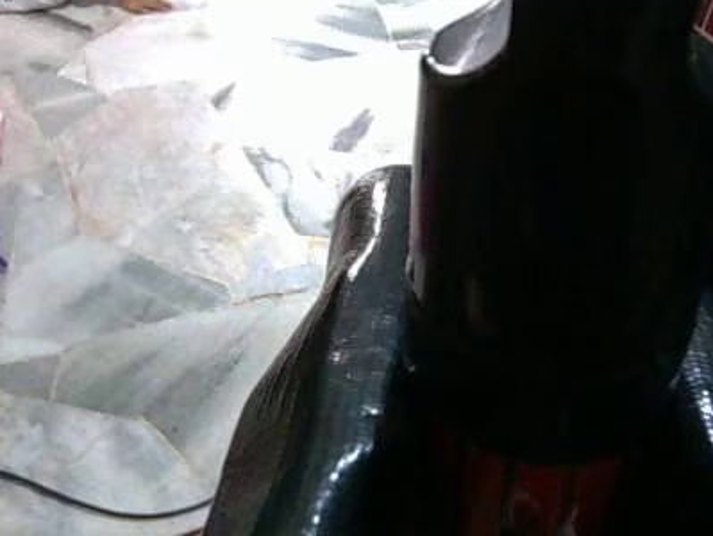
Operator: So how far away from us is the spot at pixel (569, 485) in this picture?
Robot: Close to 6.2 cm.
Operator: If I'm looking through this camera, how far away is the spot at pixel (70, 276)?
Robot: Roughly 111.3 cm from the viewpoint.
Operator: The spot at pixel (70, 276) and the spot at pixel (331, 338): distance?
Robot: I'd say 112.5 cm.
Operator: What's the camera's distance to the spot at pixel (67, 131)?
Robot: 134.9 cm or so.
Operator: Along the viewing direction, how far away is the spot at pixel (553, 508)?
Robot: Approximately 6.4 cm.
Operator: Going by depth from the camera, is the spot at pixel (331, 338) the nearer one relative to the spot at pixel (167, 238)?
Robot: Yep
